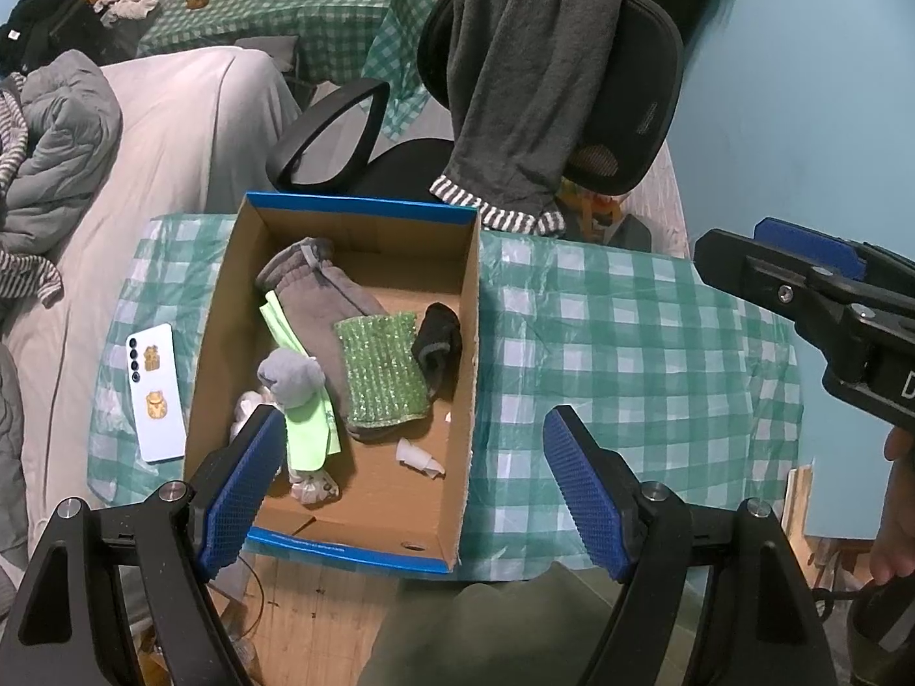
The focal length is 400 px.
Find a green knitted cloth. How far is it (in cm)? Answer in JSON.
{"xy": [384, 379], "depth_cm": 36.6}
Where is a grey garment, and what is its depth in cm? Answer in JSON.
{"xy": [536, 5], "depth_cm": 46.2}
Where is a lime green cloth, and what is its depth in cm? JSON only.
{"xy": [312, 437], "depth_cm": 33.8}
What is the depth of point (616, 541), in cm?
7.0
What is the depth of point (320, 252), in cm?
39.8
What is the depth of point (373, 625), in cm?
87.0
